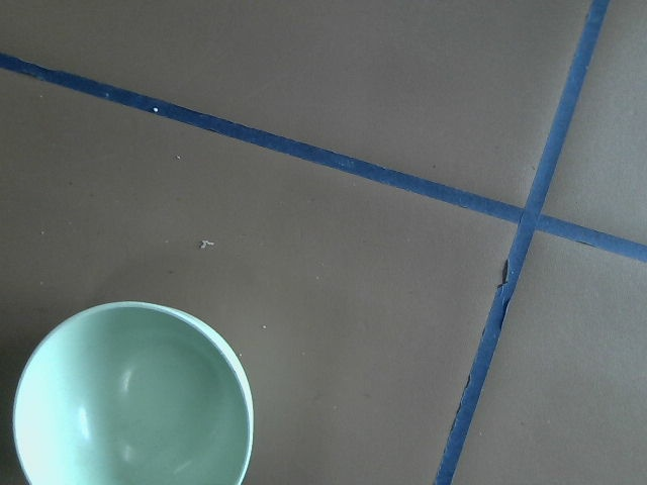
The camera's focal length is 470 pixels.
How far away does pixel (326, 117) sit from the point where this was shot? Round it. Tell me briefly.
Measured from the camera, pixel (326, 117) is 30 cm away.

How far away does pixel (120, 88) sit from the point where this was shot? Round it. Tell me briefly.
Measured from the camera, pixel (120, 88) is 31 cm away.

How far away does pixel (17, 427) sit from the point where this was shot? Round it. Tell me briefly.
Measured from the camera, pixel (17, 427) is 26 cm away.

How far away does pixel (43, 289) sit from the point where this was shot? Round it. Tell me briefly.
Measured from the camera, pixel (43, 289) is 32 cm away.

